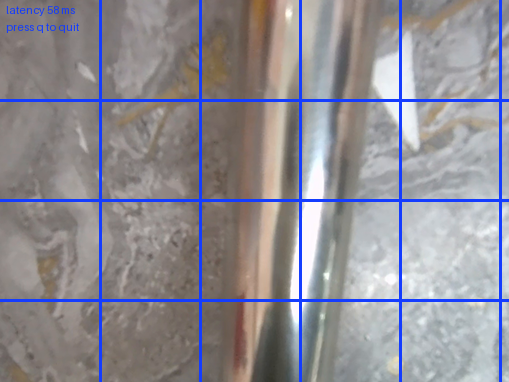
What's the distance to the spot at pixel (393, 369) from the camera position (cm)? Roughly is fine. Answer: 8
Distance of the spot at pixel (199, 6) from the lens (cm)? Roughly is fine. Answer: 7
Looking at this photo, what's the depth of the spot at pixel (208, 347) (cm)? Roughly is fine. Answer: 8
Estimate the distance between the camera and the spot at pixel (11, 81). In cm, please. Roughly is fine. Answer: 8
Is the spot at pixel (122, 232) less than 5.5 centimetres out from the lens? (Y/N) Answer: N.
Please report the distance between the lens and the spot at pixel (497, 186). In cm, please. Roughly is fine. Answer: 8
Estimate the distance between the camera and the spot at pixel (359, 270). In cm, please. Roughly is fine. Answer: 8
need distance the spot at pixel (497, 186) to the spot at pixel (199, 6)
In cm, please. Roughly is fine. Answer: 7
